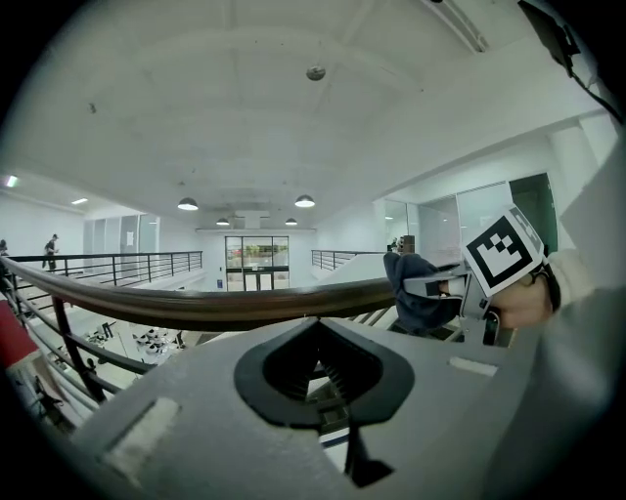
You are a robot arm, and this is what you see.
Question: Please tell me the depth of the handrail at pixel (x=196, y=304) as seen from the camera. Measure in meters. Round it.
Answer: 0.2m

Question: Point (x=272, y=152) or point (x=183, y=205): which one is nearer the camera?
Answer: point (x=183, y=205)

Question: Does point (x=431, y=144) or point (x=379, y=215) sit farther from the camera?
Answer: point (x=379, y=215)

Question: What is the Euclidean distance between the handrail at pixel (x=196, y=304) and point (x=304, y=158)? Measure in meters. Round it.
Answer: 4.3m

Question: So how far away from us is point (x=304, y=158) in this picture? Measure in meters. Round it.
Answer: 3.7m

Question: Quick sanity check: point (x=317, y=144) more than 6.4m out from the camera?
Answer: no

